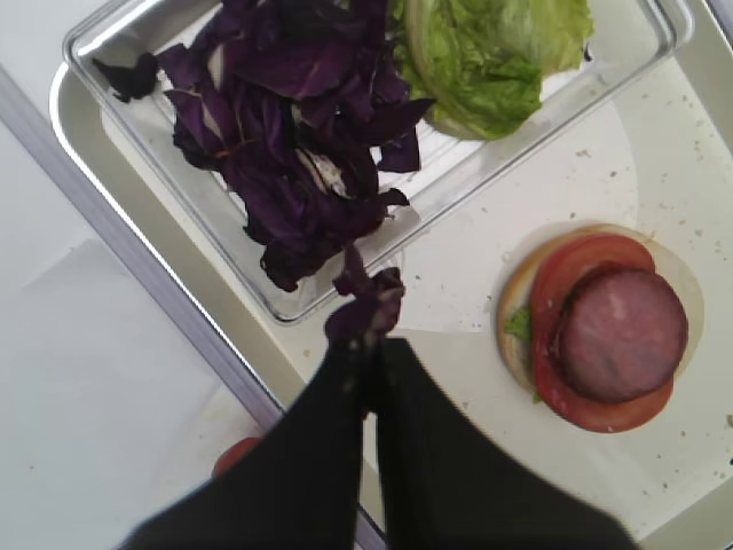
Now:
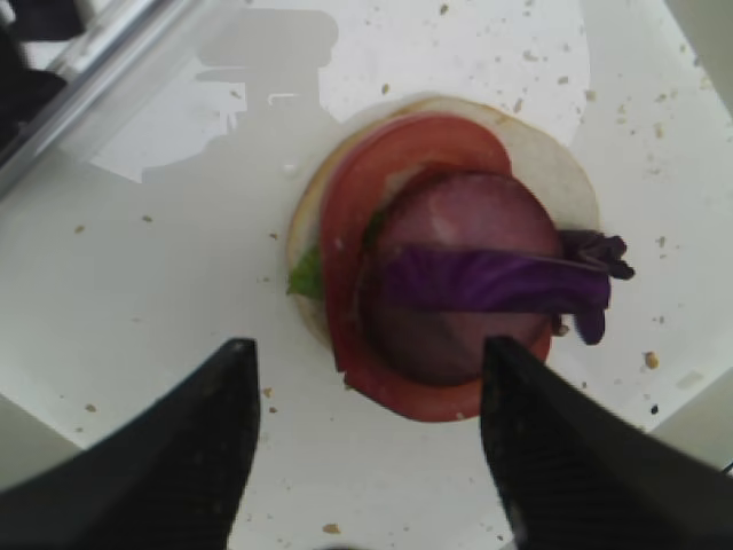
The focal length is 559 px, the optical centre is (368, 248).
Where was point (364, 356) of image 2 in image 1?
[554, 378]
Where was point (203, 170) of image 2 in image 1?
[456, 251]
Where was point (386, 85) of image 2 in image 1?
[573, 213]
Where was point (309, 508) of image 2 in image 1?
hidden
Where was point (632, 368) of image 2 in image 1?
[719, 425]
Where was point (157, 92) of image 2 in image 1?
[441, 204]
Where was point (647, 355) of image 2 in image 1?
[729, 417]
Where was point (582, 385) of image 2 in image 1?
[682, 434]
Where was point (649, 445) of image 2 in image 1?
on the gripper
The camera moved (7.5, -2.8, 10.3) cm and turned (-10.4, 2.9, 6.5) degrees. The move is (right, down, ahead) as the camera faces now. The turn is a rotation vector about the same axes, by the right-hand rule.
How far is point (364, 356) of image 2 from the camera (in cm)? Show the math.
Same point in image 1: (554, 378)
Lens distortion: small
Corrected for the turn = (554, 378) rotated by (10.4, -2.9, -6.5) degrees = (527, 254)
Disparity in x = 527 - 364 = 163 px
Pixels from centre = 527 - 368 = 159 px
Depth = (focal length · move right - pixels from centre · move ahead) / disparity = (559 · 7.5 - 159 · 10.3) / 163 = (4192.5 - 1637.7) / 163 = 2554.8 / 163 = 15.7 cm
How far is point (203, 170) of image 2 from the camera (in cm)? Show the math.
Same point in image 1: (456, 251)
Lens distortion: small
Corrected for the turn = (456, 251) rotated by (10.4, -2.9, -6.5) degrees = (422, 140)
Disparity in x = 422 - 203 = 219 px
Pixels from centre = 422 - 368 = 54 px
Depth = (focal length · move right - pixels from centre · move ahead) / disparity = (559 · 7.5 - 54 · 10.3) / 219 = (4192.5 - 556.2) / 219 = 3636.3 / 219 = 16.6 cm
